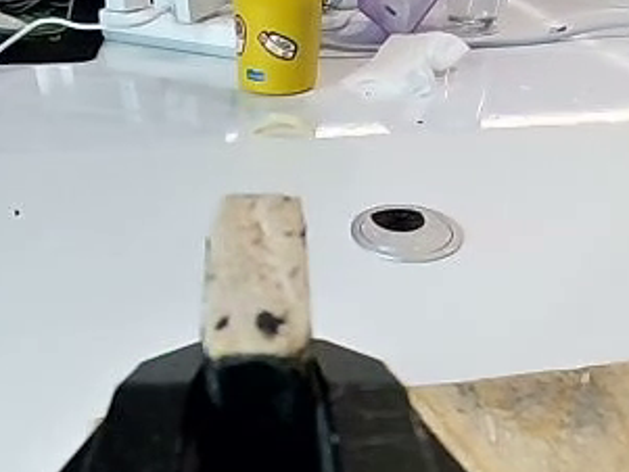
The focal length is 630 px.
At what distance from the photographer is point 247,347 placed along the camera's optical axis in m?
0.072

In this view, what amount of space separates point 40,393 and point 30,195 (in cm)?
17.8

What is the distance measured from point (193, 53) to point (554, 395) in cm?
52.5

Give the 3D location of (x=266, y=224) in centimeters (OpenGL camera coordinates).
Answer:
(-0.7, 0.1, -8.6)

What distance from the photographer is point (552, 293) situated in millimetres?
311

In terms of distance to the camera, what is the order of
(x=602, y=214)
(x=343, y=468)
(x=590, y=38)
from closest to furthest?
(x=343, y=468) → (x=602, y=214) → (x=590, y=38)

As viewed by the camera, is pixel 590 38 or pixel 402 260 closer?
pixel 402 260

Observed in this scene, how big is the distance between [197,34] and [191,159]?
24.8 centimetres

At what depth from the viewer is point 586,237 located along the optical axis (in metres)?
0.359

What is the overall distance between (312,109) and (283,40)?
0.063 metres

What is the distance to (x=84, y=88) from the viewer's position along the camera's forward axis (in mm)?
546

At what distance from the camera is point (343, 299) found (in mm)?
298

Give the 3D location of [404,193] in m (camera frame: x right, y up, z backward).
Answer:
(0.054, 0.025, -0.397)

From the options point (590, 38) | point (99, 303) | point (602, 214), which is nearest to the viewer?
point (99, 303)

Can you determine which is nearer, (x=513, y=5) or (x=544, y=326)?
(x=544, y=326)

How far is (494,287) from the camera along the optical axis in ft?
1.026

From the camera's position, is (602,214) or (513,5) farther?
(513,5)

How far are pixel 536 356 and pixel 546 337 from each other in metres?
0.015

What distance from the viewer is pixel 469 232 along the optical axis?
14.12 inches

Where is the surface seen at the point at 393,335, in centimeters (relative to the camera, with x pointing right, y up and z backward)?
(3.5, -4.4, -27.8)

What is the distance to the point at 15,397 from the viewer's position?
0.231 metres

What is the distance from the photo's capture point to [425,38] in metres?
0.628

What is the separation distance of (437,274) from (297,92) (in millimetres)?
284
